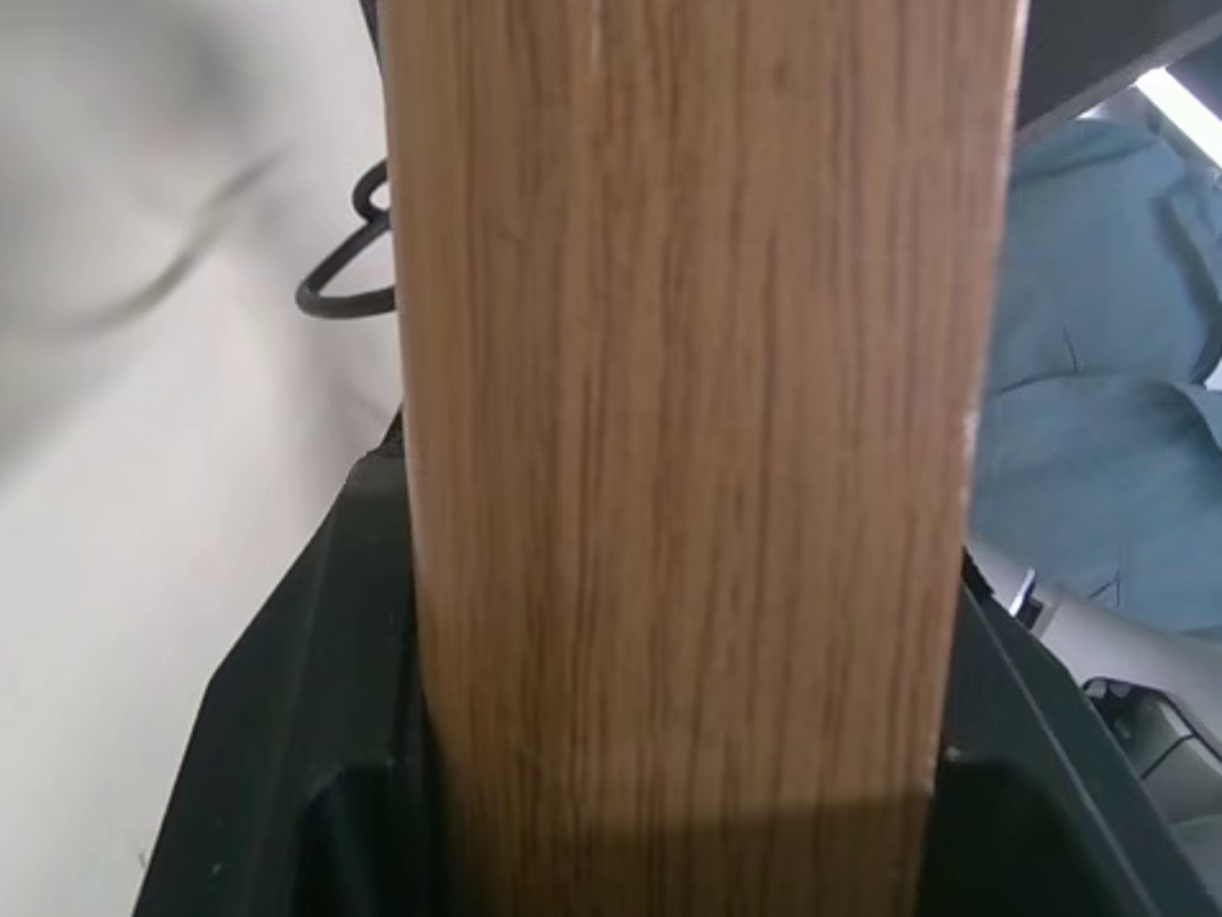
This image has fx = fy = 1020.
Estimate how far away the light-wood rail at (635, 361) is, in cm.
6.0
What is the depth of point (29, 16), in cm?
25.3
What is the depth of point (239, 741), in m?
0.06
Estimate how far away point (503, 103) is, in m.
0.06
